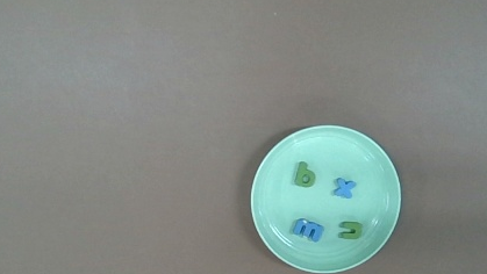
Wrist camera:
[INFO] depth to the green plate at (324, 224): 62.3 centimetres
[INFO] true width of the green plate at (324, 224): 19.9 centimetres
